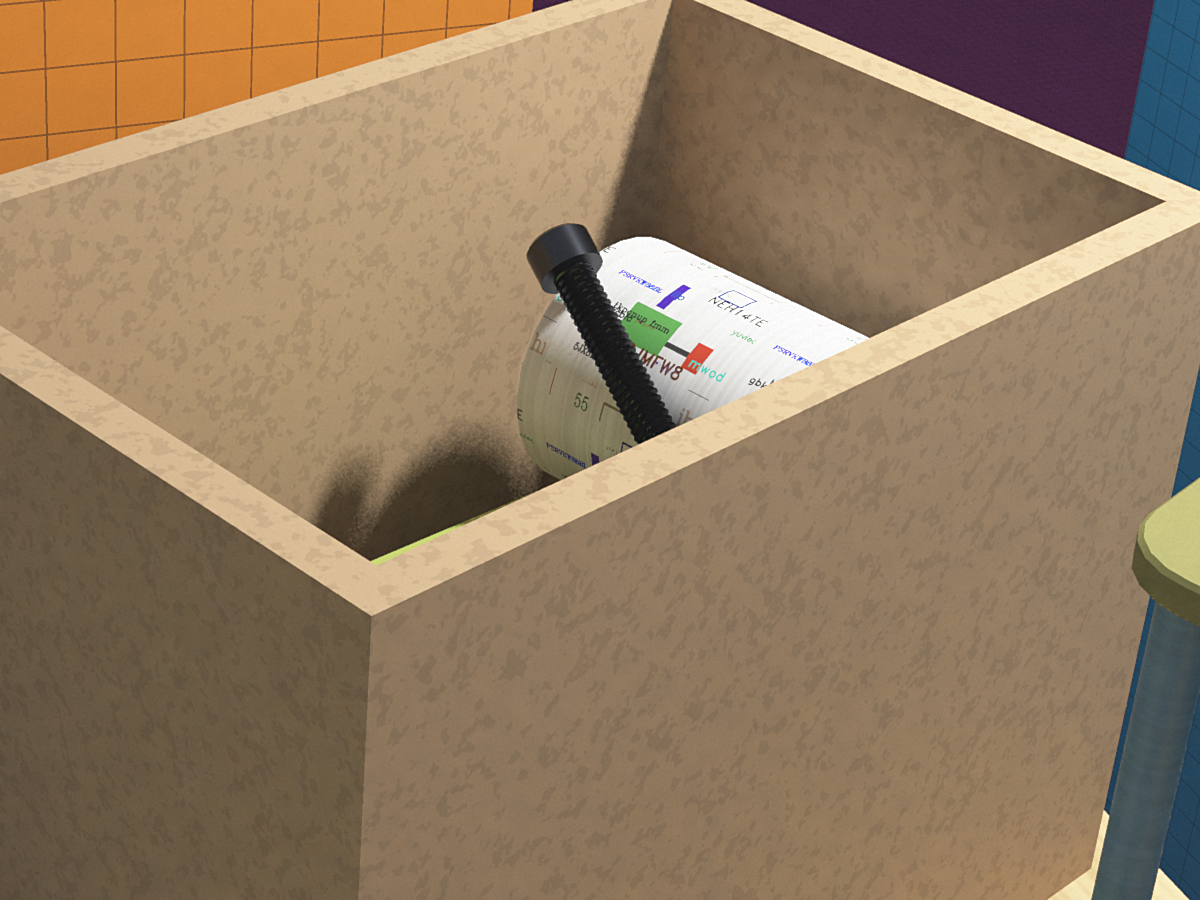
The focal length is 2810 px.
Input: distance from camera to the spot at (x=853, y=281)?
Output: 81.6 cm.
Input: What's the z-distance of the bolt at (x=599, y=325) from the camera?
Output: 75.8 cm.
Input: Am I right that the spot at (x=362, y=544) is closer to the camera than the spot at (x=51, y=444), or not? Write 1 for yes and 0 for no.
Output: 0
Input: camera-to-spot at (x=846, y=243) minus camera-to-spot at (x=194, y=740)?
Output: 21.6 cm.
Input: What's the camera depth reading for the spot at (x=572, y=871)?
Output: 62.8 cm.
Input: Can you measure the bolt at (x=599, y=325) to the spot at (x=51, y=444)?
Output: 19.9 cm.
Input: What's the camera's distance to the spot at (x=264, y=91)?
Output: 116.3 cm.
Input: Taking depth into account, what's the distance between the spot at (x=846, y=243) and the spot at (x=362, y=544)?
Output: 16.7 cm.
